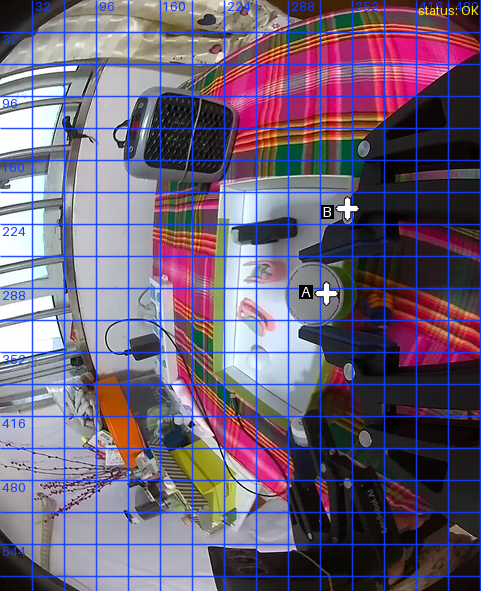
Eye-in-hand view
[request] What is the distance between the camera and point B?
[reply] Approx. 7.7 cm
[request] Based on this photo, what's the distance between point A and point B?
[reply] Approx. 4.5 cm
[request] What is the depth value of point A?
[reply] Approx. 10.8 cm
